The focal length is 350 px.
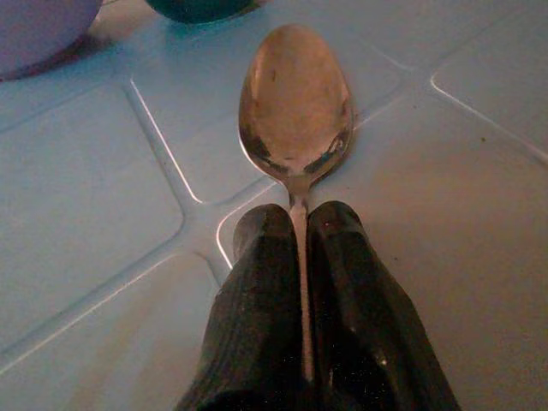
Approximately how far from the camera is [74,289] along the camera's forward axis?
0.110 meters

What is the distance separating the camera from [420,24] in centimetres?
16.9

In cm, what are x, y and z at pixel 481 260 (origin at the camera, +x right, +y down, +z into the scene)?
(6.1, 1.7, 10.1)

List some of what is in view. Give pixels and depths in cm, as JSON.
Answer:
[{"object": "spoon", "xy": [294, 103], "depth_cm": 12.9}]

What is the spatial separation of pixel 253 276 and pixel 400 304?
1.06 inches

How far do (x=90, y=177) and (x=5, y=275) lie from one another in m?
0.045

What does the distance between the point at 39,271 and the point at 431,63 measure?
0.173m

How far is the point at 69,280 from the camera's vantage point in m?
0.112

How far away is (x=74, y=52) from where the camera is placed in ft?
0.705

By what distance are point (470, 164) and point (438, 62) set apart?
0.188ft

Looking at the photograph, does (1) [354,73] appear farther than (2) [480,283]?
Yes

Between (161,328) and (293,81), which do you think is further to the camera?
(293,81)

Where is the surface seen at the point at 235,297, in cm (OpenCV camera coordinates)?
(-0.7, 1.8, 6.3)

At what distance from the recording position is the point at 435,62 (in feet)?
0.499

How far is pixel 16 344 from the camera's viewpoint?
0.333 ft

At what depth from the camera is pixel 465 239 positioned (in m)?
0.105

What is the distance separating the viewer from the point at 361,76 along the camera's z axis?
0.146 m
